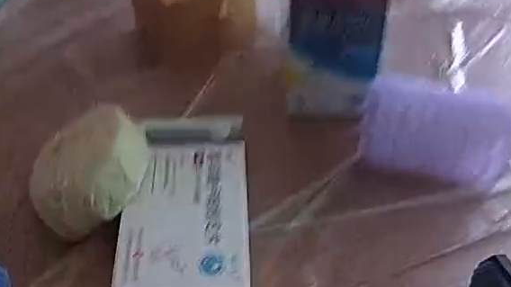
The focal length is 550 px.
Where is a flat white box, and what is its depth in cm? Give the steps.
Location: (183, 228)
Opposite edges: (119, 217), (248, 217)
Span in pixels = 248 - 119 = 129 px
Physical span ~ 4.9 cm
Distance = focal length * physical span / span in pixels = 550 * 4.9 / 129 = 20.9 cm
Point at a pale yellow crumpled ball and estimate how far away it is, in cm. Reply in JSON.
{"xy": [86, 172], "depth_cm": 20.1}
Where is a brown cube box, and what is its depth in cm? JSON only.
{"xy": [183, 4], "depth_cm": 28.3}
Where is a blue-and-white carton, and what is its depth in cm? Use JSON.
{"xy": [334, 32], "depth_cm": 23.8}
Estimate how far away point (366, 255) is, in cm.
21.1
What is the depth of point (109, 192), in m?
0.202
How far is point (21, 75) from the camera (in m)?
0.305
